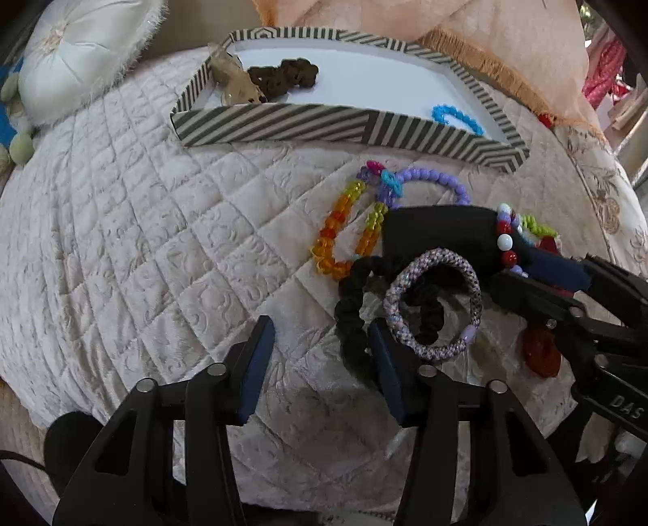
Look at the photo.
[request] distance from camera to pixel column 489, row 133 (cm)? Leave out the unit.
[reply] 21.7
[request] I need to know: is pixel column 237, row 388 over 4 cm from the camera? (yes/no)
[reply] yes
[request] Please tell me the depth of pixel column 303, row 253 as seen from the camera. Give it in cm. Leave out the unit.
[reply] 13.9
